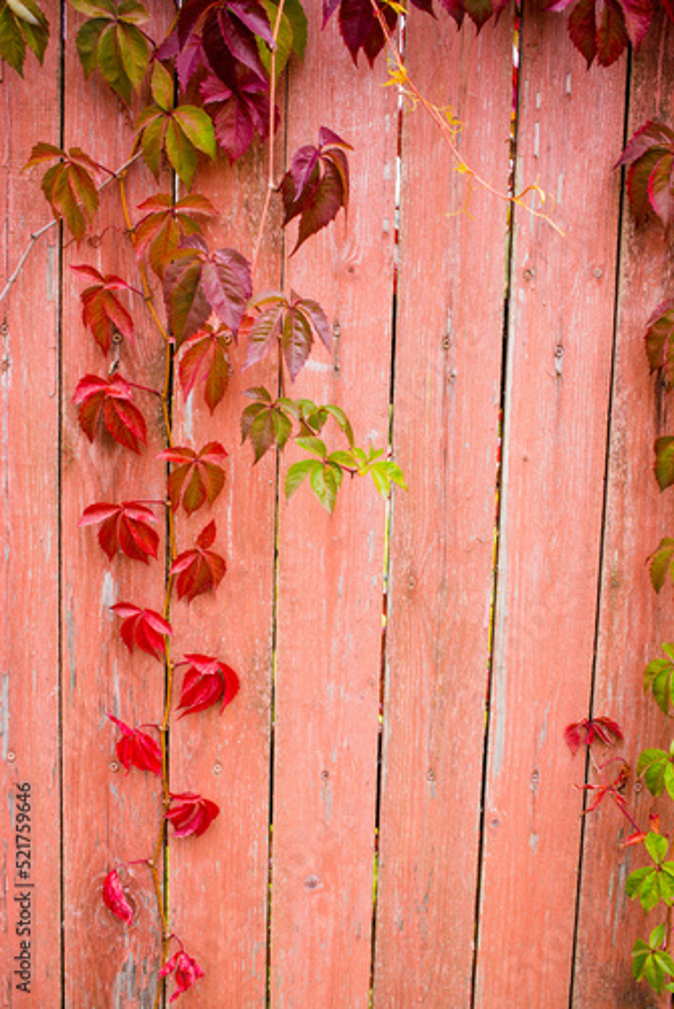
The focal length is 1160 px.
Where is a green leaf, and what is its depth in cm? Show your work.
Pixel: (114, 63)
Opposite edges: (105, 29), (128, 103)
Apparent size = sqrt((128 - 105)**2 + (103 - 29)**2) = 77 px
True size ~ 9.0 cm
Distance = focal length * true size / apparent size = 1160 * 9.0 / 77 = 135.6 cm
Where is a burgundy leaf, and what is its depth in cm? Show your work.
Pixel: (103, 307)
Opposite edges: (91, 267), (107, 350)
Apparent size = sqrt((107 - 91)**2 + (350 - 267)**2) = 85 px
True size ~ 10.0 cm
Distance = focal length * true size / apparent size = 1160 * 10.0 / 85 = 136.5 cm
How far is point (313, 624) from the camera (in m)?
1.458
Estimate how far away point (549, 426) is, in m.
1.452
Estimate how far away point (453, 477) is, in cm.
145.1
